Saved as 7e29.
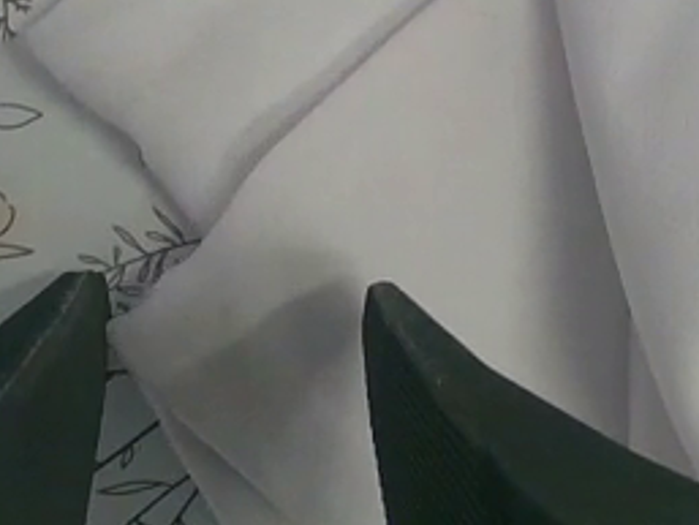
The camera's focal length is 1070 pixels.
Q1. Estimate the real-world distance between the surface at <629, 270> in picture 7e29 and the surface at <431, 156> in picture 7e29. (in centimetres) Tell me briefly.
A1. Just about 3.8 cm.

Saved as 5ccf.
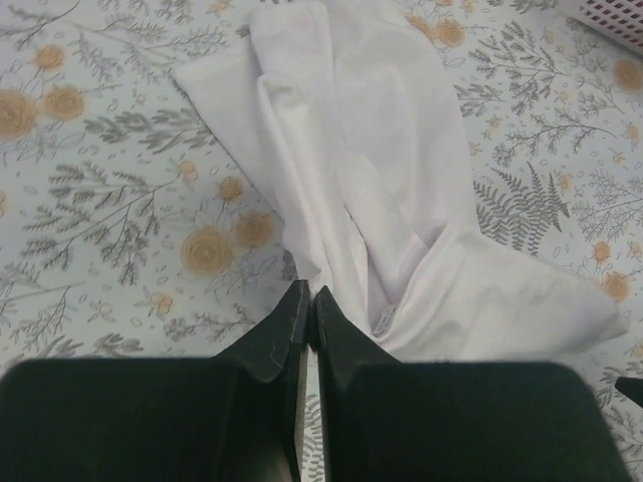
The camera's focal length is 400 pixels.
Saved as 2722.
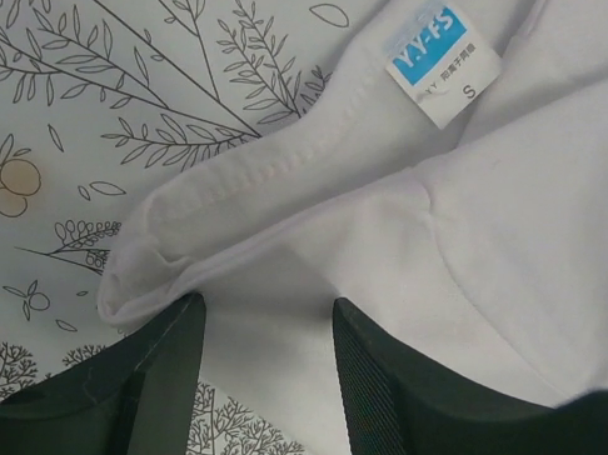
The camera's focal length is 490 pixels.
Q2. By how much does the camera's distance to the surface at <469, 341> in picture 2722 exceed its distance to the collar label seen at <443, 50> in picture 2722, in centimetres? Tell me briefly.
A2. Roughly 3.3 cm.

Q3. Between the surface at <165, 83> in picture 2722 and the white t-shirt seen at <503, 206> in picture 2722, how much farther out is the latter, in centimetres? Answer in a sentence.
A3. It's 3.8 cm deeper.

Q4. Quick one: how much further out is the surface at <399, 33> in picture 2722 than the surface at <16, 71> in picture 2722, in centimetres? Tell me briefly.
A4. Just about 2.5 cm.

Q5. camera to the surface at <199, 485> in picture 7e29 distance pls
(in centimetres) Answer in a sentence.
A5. Its depth is about 16.1 cm.

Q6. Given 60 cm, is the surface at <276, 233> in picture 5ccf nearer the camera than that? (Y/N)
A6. Y

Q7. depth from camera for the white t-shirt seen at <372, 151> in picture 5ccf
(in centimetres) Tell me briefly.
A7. About 33.8 cm.

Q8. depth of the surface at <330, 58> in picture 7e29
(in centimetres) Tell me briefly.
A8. About 15.9 cm from the camera.

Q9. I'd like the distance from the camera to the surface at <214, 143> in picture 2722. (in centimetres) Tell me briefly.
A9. Maybe 13.5 cm.

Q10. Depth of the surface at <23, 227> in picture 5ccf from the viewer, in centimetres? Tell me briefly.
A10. 28.6 cm from the camera.

